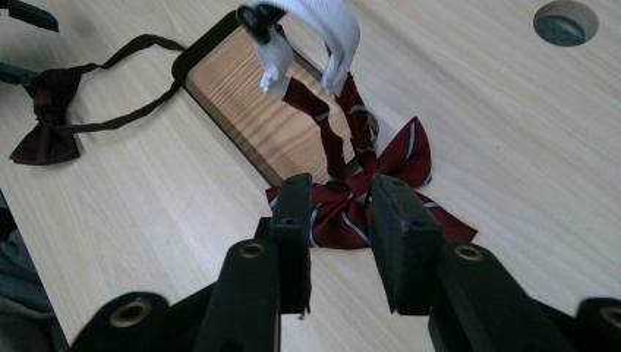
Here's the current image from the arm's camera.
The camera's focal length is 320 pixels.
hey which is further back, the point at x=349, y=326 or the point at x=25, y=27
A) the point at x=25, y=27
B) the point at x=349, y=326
A)
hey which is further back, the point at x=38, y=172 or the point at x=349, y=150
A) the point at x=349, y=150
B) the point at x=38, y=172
B)
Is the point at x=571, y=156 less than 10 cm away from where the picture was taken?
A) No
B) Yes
A)
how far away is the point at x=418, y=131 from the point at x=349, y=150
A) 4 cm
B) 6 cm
B)
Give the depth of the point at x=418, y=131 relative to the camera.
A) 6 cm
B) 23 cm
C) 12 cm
B)
